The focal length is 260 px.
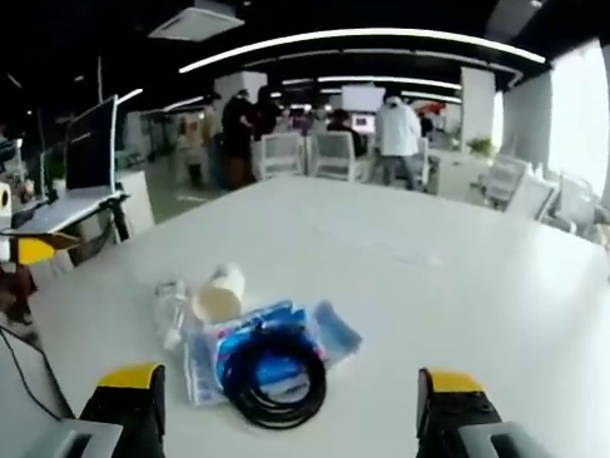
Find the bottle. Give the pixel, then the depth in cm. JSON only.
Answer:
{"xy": [173, 308], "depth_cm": 30.9}

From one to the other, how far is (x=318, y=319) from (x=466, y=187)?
310.9cm

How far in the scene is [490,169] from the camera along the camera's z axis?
2.48 meters

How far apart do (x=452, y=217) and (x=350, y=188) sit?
0.43 metres

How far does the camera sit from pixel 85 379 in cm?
21.6

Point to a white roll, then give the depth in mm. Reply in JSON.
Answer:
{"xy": [219, 292], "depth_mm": 324}

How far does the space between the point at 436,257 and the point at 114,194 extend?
750 mm

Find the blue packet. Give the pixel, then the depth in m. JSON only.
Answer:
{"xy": [274, 368], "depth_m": 0.266}

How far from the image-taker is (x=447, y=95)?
4352mm

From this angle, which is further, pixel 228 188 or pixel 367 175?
pixel 228 188

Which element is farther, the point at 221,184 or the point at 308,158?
the point at 221,184

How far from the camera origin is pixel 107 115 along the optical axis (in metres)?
0.46

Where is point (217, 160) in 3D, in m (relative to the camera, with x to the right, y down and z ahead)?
(-1.258, -1.018, 3.639)

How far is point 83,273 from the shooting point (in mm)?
458

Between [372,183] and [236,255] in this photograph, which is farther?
[372,183]

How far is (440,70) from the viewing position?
420.5 cm

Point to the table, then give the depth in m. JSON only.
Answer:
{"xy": [474, 287], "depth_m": 0.426}

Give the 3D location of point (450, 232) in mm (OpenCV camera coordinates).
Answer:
(407, 1, 664)

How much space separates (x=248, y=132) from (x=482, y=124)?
4.45 metres

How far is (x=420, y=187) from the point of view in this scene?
281.4 centimetres

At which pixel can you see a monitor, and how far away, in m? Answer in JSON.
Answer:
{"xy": [92, 143], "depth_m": 0.501}

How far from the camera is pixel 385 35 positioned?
3723 millimetres
